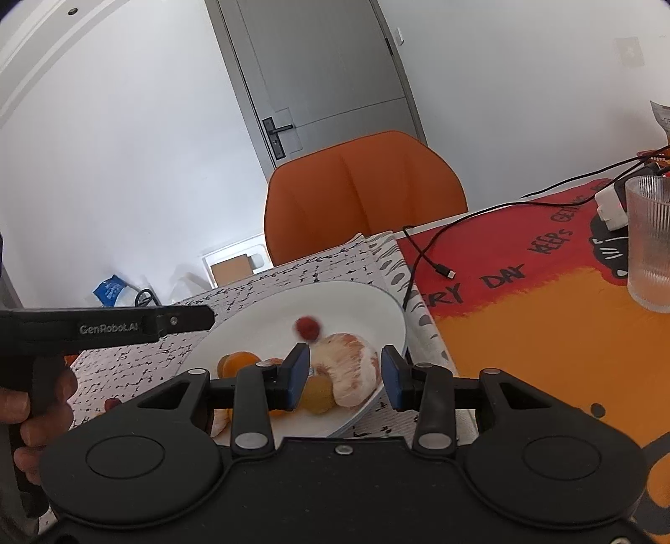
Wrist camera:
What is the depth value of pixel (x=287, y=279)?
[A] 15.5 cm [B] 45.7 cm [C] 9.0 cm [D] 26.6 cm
[B] 45.7 cm
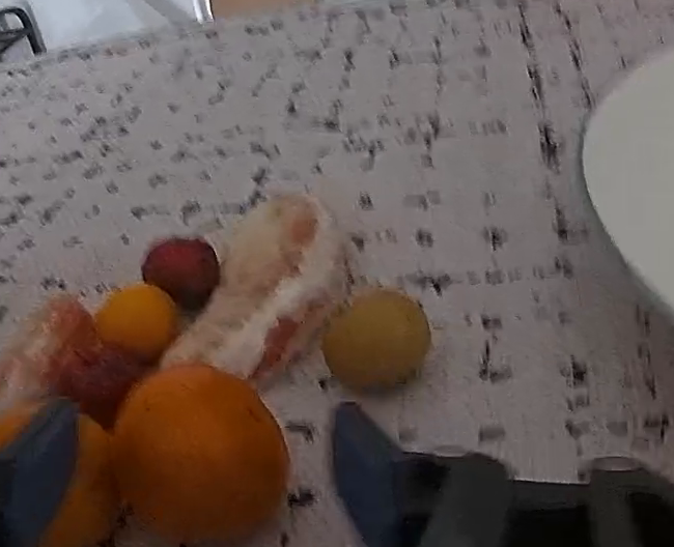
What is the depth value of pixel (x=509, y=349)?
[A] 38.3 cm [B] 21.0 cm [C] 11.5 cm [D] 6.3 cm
[B] 21.0 cm
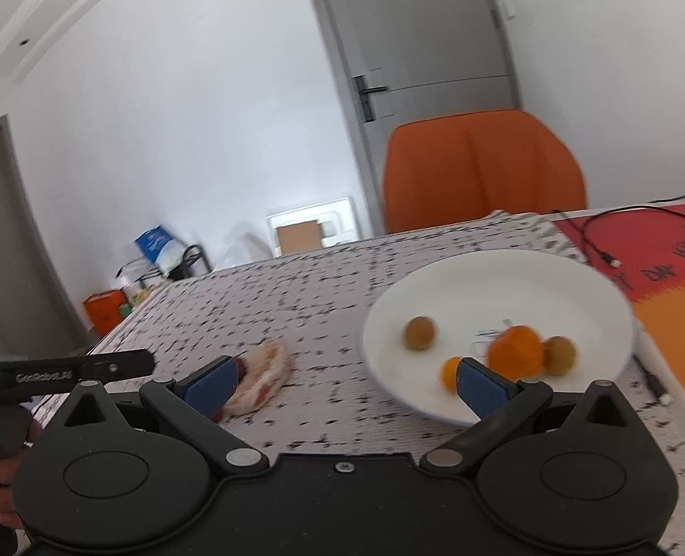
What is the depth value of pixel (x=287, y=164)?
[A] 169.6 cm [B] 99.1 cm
[A] 169.6 cm
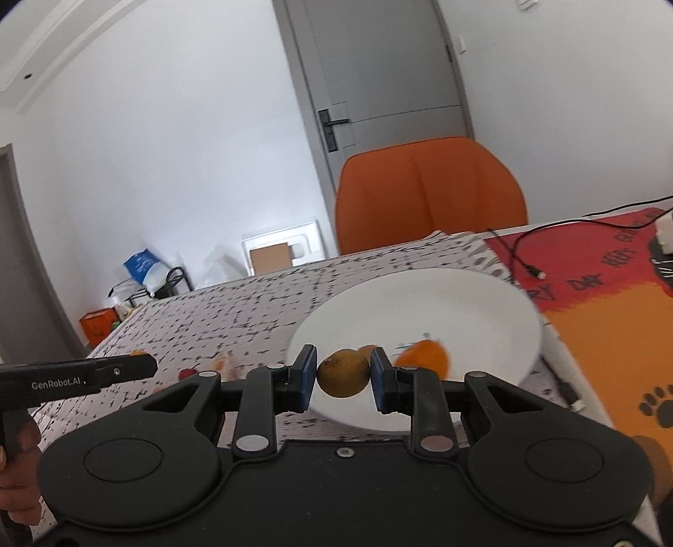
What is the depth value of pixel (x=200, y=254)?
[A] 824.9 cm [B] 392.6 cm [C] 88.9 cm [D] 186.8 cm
[D] 186.8 cm
